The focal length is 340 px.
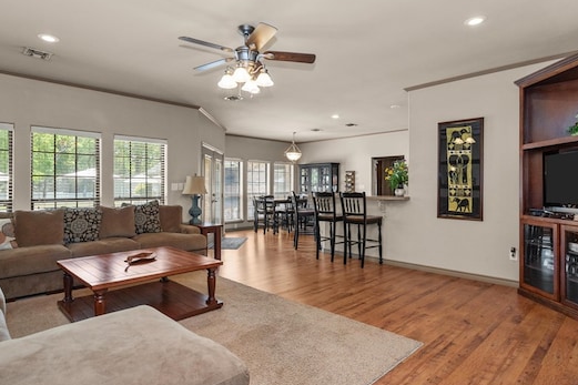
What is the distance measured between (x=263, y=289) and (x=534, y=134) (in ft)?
11.3

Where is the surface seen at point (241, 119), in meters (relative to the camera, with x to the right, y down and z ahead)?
(-1.01, -1.53, 7.06)

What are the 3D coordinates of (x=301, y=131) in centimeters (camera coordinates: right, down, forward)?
(28, -155, 871)

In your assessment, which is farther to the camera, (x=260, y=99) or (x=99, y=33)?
(x=260, y=99)

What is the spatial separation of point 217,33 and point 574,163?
3575 mm

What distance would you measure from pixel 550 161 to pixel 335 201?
107 inches

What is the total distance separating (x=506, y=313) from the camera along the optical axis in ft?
10.9

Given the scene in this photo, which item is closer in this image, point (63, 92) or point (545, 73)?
point (545, 73)

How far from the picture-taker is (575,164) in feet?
11.3

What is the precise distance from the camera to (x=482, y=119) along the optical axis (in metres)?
4.38

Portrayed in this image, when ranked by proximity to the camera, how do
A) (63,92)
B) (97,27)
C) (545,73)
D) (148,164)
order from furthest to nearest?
(148,164) > (63,92) > (545,73) > (97,27)

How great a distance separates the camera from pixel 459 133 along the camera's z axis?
15.1 feet

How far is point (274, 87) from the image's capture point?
190 inches

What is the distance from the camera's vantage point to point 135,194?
210 inches

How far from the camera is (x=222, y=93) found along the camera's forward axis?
5101 millimetres

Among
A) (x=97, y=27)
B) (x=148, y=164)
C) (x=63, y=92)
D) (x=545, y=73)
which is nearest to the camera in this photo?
(x=97, y=27)

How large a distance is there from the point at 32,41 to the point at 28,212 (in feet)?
6.35

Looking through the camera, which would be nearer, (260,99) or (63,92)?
(63,92)

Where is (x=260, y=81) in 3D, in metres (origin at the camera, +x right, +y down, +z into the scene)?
(-0.24, -0.89, 2.72)

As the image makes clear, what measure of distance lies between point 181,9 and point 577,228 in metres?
3.84

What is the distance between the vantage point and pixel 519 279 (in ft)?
13.0

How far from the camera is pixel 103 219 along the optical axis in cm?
446

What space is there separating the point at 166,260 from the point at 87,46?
7.58ft
